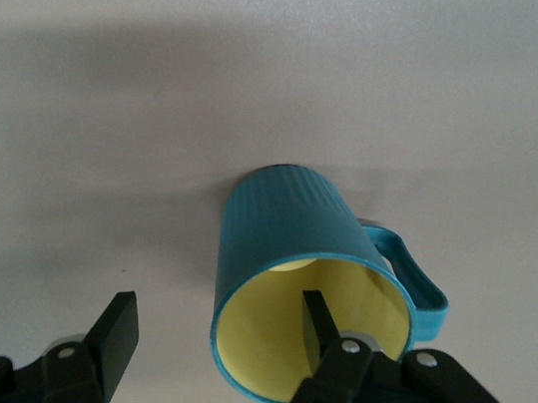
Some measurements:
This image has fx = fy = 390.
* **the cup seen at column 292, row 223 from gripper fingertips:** 4.7cm
